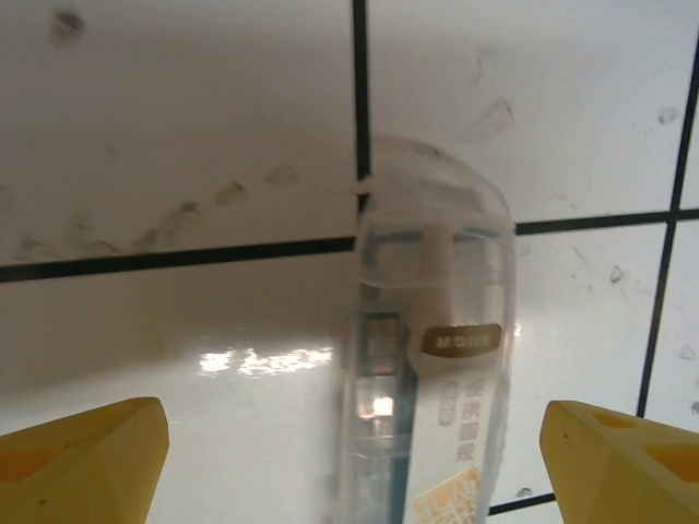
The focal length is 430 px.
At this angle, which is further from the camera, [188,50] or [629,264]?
[629,264]

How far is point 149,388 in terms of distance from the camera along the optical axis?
112 millimetres

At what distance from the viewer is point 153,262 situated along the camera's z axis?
104 millimetres

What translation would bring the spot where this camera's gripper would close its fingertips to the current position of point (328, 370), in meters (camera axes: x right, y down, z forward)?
(-0.007, -0.004, 0.028)

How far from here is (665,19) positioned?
0.381ft

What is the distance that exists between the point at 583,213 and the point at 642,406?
0.261 feet

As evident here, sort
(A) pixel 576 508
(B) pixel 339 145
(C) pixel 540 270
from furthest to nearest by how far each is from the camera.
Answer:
(C) pixel 540 270, (B) pixel 339 145, (A) pixel 576 508

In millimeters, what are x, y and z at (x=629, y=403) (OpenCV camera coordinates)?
(100, 49, 151)

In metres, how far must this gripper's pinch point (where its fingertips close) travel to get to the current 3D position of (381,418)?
0.026

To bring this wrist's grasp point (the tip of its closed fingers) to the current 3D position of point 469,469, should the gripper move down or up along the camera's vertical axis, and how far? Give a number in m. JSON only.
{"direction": "down", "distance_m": 0.024}

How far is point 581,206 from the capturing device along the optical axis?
126mm

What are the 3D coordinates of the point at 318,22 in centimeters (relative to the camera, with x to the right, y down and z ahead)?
(-0.7, -5.6, 9.8)

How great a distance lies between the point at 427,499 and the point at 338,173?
0.311 feet

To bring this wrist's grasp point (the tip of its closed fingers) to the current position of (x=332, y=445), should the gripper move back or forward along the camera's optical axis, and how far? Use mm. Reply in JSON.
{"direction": "forward", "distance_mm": 35}

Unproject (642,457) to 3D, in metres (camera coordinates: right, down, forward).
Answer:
(0.046, 0.030, 0.067)

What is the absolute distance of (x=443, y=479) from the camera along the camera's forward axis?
0.122 meters

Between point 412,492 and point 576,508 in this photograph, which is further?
point 412,492

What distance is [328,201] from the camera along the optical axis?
0.360 feet

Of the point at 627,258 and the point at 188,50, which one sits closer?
the point at 188,50

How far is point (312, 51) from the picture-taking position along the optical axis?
10.0cm

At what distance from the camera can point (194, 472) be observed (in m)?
0.121

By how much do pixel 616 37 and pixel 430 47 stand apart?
0.053 metres

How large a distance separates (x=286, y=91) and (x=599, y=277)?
10.8 cm

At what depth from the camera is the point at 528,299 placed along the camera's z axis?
0.130 meters

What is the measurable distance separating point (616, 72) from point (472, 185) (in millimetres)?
51

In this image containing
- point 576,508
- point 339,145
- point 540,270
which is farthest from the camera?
point 540,270

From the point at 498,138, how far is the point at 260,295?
0.248 ft
